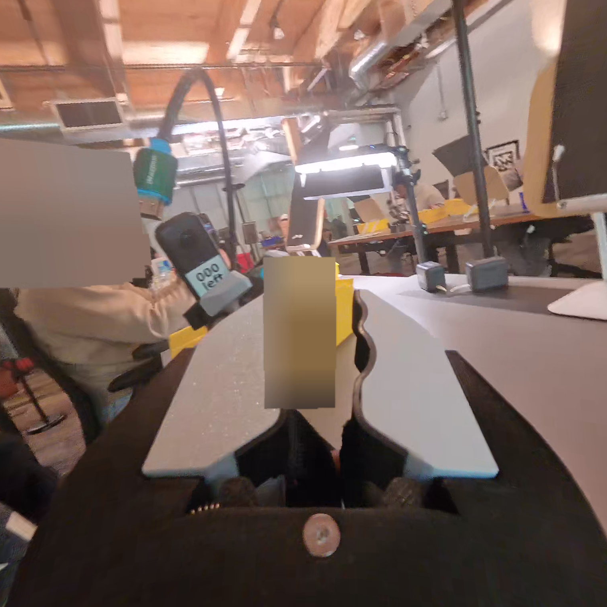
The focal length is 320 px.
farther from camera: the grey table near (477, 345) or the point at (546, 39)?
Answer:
the point at (546, 39)
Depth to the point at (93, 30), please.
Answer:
3.64 m
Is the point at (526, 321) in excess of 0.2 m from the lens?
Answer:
yes
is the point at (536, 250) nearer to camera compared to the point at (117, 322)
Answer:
no
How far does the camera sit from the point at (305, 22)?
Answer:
4.35 m
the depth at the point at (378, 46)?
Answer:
3.78 m
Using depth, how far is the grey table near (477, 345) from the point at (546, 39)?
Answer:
5.45 m
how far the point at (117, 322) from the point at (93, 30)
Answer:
4.34 m
